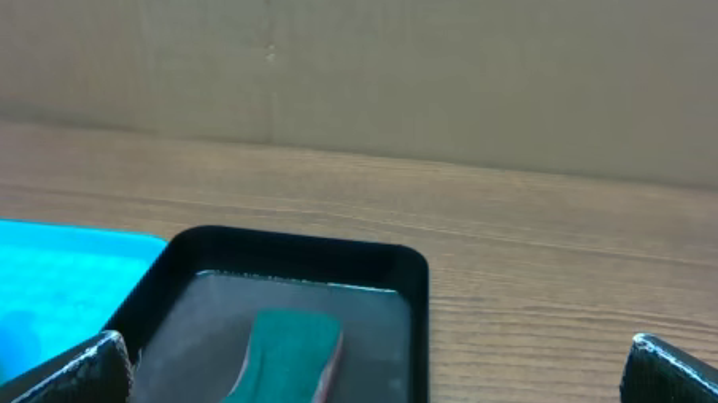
Prompt: What's the distance to the spot at (227, 259) from the camera position? Measure in cm. Reply in plain English.
Response: The distance from the camera to the spot at (227, 259) is 40.2 cm.

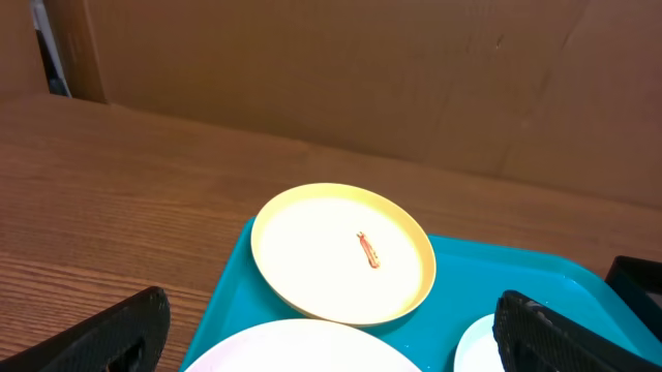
Prompt: What's the distance to the spot at (492, 284) from the camera position? Measure in cm. Reply in plain English.
Response: The distance from the camera to the spot at (492, 284) is 36.1 cm.

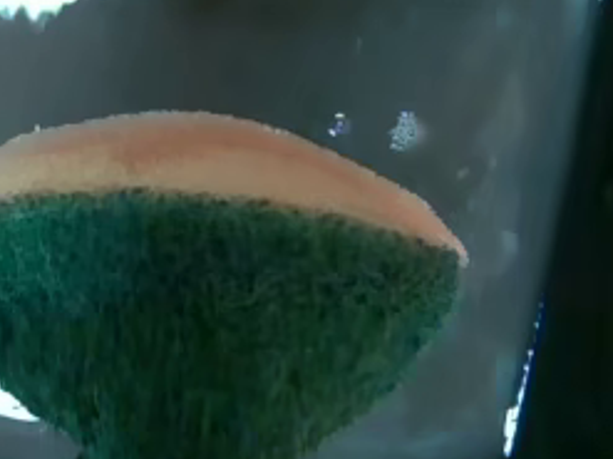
Prompt: What's the distance to the spot at (150, 239) from the camera position? Measure in cm. Reply in plain English.
Response: The distance from the camera to the spot at (150, 239) is 6.8 cm.

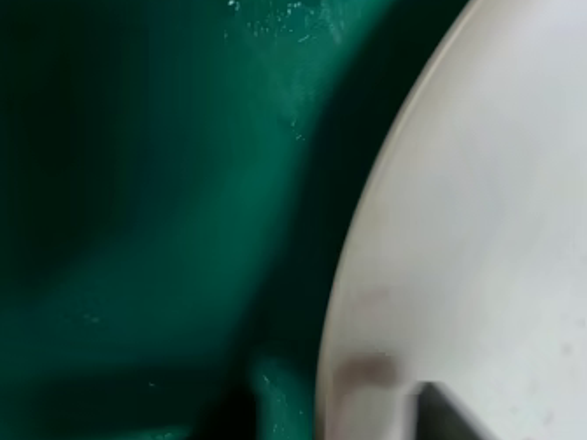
Prompt: What's the distance to the spot at (281, 135) from the camera position? Measure in cm. Reply in plain English.
Response: The distance from the camera to the spot at (281, 135) is 9.2 cm.

